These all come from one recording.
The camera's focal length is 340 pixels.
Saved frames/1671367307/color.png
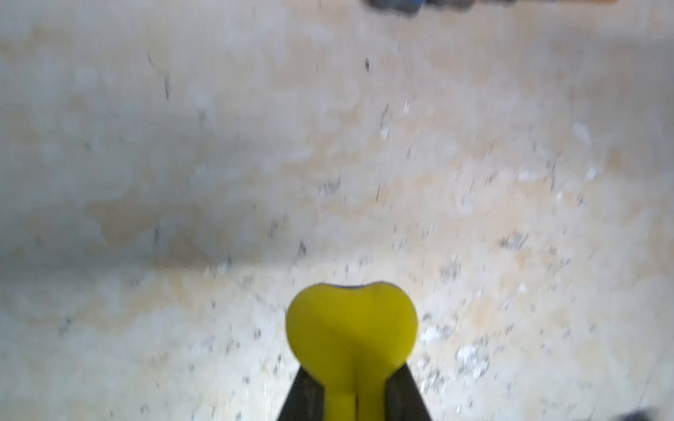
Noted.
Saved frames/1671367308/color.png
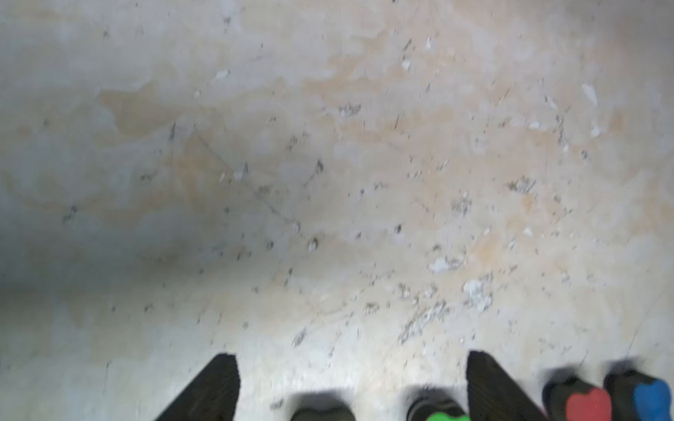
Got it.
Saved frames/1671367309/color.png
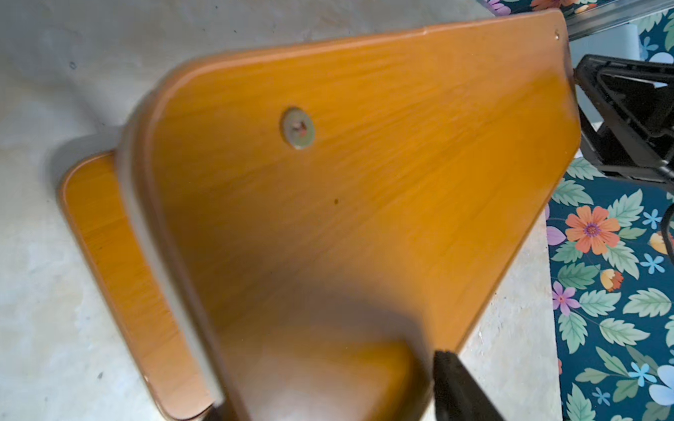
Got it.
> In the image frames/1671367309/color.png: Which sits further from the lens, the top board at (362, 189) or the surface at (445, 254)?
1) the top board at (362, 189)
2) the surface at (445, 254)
2) the surface at (445, 254)
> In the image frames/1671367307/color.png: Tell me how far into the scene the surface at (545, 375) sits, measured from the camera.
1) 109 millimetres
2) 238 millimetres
2) 238 millimetres
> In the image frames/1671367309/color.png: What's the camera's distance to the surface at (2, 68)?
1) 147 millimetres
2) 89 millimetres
1) 147 millimetres
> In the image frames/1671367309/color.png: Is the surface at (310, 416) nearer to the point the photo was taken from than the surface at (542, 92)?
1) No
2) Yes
2) Yes
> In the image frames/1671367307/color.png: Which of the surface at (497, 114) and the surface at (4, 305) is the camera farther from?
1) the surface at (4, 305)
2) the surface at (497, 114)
2) the surface at (497, 114)
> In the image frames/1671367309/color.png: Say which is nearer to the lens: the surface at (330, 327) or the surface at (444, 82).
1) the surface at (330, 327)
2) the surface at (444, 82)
1) the surface at (330, 327)
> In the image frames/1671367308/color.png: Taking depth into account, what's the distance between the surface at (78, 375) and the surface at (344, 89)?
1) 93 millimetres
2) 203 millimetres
2) 203 millimetres
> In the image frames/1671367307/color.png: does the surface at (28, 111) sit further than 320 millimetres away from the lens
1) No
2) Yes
1) No
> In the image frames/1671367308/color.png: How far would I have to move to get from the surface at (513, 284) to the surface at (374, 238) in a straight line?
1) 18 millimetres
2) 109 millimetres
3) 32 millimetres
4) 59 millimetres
2) 109 millimetres
